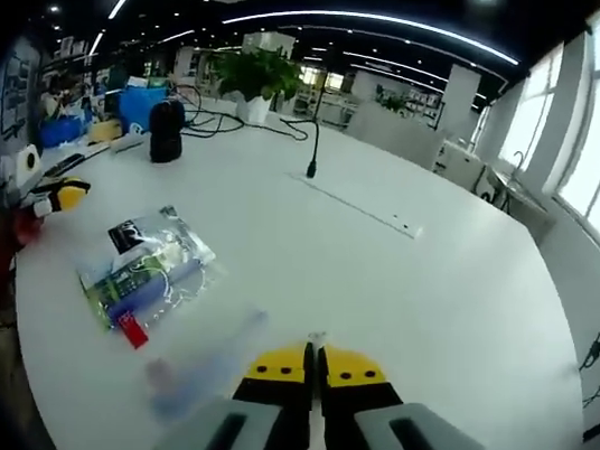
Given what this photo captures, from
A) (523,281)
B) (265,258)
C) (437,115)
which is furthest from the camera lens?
(437,115)

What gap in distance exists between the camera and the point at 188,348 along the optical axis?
171 mm

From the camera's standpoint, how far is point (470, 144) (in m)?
4.063

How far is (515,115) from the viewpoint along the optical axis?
235.1cm

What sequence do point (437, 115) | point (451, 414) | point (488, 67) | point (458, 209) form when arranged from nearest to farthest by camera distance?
point (451, 414) < point (458, 209) < point (488, 67) < point (437, 115)

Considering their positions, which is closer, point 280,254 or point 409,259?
point 280,254

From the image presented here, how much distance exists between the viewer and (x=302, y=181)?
1.606 ft

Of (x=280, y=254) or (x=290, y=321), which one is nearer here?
(x=290, y=321)

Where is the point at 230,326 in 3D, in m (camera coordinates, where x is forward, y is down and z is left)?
(0.201, 0.094, 0.068)

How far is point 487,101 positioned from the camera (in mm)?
3628

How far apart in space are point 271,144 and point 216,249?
0.461m

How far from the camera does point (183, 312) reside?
0.657ft

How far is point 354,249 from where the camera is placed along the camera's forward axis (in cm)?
33.4

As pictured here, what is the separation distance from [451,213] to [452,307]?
0.353 metres

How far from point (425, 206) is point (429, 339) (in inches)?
15.08

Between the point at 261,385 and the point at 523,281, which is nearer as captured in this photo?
the point at 261,385

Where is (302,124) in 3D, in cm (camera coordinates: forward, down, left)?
(97.7, -44.0, -0.5)

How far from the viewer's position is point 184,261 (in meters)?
0.246

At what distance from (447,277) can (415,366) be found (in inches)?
7.06

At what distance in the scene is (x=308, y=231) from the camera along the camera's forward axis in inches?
13.76

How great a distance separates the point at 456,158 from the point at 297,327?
2951 millimetres

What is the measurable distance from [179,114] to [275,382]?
0.538 meters

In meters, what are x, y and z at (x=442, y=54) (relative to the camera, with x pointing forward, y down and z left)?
(3.241, -3.579, -2.785)
